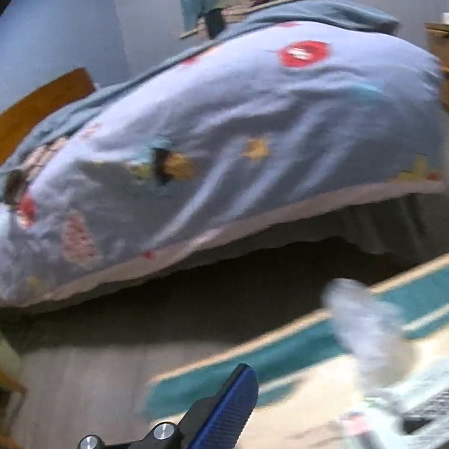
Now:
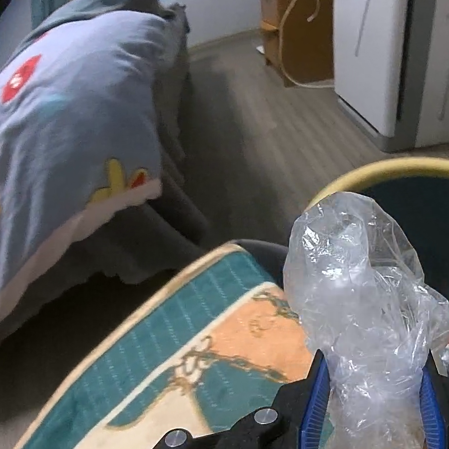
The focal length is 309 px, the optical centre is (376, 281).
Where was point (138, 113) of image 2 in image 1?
[439, 129]
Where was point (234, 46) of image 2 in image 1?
hidden
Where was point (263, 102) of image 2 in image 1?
hidden
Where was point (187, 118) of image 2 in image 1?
hidden
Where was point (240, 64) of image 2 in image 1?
hidden
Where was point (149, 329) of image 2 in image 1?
[442, 278]
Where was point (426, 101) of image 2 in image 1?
out of view
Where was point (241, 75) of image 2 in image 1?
hidden
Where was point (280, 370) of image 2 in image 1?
out of view
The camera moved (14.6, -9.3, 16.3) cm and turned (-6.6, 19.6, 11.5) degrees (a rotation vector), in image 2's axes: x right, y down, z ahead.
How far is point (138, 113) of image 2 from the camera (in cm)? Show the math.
In image 1: (439, 129)
Lens distortion: too large to triangulate
Depth by eye ~ 20.3 cm
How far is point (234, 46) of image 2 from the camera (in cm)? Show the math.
In image 1: hidden, so can't triangulate
Depth by eye ~ 165.7 cm
